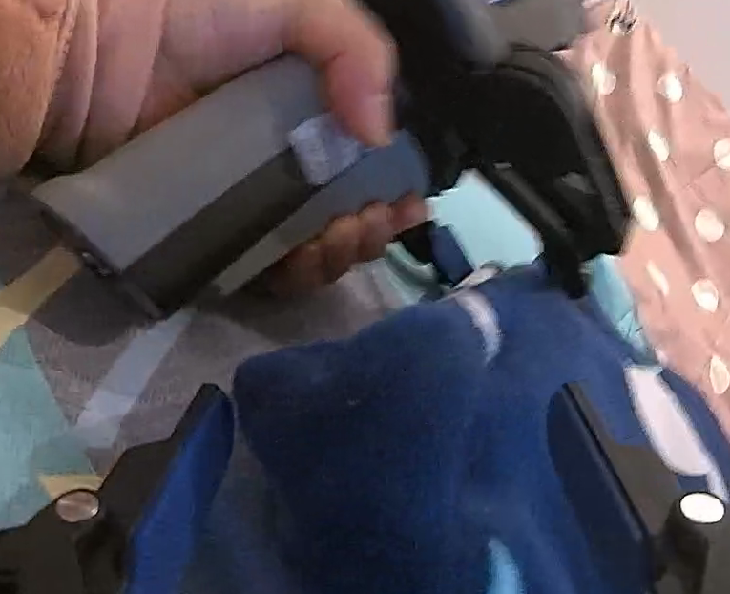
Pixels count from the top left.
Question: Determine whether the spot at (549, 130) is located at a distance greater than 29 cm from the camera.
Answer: no

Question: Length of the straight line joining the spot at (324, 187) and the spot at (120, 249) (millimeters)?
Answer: 61 mm

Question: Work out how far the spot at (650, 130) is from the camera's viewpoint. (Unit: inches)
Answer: 43 in

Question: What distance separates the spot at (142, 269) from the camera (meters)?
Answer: 0.12 m

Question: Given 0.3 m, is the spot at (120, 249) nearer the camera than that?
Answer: yes

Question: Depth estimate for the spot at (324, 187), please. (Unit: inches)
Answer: 6 in

